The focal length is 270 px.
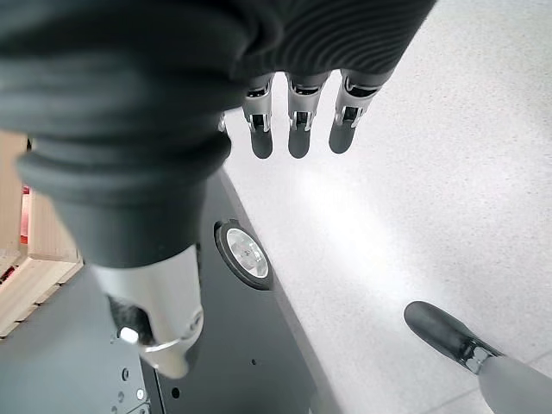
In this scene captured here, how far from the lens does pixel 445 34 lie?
2.175ft

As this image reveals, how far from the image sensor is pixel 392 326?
539mm

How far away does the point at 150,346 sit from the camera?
7.9 centimetres

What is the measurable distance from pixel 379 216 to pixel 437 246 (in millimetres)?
125

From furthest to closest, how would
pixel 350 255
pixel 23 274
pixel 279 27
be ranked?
pixel 350 255 > pixel 23 274 > pixel 279 27

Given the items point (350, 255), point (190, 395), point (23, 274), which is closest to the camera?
point (190, 395)

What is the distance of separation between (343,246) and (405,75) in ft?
1.492

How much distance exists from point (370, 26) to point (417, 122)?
2.219 feet

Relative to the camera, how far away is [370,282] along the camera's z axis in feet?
1.912

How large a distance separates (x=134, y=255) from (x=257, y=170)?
0.788 m

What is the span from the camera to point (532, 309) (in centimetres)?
44.9

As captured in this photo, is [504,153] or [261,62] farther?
[504,153]

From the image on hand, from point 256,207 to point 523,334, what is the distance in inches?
24.13

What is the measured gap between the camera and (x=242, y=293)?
0.522 m

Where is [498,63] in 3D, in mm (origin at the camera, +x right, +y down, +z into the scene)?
(515, -339, 586)

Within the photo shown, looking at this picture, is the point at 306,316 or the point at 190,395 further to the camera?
the point at 306,316

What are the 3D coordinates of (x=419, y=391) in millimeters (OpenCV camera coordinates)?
(284, 310, 490)

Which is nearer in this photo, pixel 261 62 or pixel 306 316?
pixel 261 62

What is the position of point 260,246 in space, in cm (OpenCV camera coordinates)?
(-0.6, 7.3, 73.6)

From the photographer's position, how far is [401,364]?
0.515 m

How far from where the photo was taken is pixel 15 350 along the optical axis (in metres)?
0.430

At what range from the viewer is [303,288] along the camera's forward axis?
2.141 feet

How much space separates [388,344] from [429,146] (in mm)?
431
